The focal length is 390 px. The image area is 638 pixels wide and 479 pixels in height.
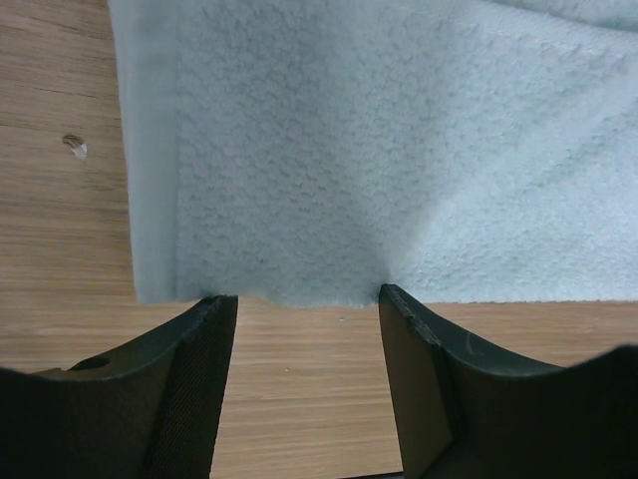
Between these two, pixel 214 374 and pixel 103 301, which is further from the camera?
pixel 103 301

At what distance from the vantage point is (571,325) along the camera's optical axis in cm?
21.6

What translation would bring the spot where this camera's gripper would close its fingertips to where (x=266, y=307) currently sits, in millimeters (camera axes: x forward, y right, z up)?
(12, -19, -9)

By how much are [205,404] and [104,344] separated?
80mm

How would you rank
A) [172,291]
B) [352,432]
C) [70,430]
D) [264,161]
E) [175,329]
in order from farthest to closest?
[352,432]
[172,291]
[264,161]
[175,329]
[70,430]

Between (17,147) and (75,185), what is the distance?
0.053ft

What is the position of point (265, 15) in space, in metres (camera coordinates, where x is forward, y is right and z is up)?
(0.092, -0.013, 0.053)

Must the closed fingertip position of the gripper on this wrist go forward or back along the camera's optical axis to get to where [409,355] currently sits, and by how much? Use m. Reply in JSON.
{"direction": "back", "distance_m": 0.046}

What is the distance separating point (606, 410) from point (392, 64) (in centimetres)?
9.1

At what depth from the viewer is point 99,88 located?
9.8 cm

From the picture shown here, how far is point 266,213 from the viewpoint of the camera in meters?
0.127

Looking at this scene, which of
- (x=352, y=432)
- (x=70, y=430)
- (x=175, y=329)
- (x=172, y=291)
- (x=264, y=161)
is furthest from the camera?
(x=352, y=432)

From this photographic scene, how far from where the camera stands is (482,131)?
0.390 feet

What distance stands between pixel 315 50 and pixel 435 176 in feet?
0.180

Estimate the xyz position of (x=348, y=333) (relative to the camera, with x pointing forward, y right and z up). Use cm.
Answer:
(18.3, 1.3, -4.3)

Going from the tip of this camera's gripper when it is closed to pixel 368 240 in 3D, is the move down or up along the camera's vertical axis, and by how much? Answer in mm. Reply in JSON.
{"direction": "up", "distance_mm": 18}

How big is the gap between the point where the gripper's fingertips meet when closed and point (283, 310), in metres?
0.022

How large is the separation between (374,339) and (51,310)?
136mm

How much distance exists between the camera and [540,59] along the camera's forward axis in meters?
0.109

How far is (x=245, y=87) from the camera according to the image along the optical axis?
0.102 m

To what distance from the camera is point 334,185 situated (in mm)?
124

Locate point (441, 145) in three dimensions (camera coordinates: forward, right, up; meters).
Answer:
(0.120, 0.037, 0.030)

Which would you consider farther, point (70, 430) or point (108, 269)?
point (108, 269)

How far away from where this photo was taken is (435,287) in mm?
159

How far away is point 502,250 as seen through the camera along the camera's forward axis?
0.154m

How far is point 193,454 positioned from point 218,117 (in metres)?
0.086

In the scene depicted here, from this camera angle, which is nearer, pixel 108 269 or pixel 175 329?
pixel 175 329
